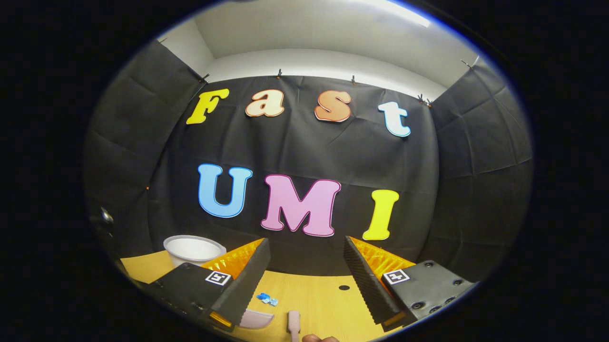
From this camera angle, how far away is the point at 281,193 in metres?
0.704

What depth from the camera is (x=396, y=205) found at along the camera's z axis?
2.230 feet

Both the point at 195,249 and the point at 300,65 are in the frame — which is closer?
the point at 195,249

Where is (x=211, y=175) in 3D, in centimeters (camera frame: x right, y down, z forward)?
(-50.5, 0.7, 71.3)

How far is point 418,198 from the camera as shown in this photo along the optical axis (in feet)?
2.168

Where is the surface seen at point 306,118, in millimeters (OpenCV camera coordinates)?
(3, -330, 744)

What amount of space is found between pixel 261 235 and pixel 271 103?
0.810 metres

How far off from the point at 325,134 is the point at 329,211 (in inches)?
16.73

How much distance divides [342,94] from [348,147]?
15.31 inches

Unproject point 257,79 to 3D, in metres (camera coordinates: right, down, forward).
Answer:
(-0.317, -0.716, 0.786)

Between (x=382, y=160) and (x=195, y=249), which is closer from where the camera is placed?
(x=195, y=249)

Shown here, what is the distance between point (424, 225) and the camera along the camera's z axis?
24.91 inches

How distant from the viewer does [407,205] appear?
671 millimetres

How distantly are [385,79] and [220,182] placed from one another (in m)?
1.366

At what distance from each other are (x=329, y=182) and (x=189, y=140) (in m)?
0.878

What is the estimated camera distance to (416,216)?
650mm

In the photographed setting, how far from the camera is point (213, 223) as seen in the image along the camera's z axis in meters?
0.699

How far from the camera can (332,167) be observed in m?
0.711

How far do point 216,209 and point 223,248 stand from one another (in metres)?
0.304

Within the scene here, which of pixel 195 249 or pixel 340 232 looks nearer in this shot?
pixel 195 249

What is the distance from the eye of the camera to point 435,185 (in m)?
0.653
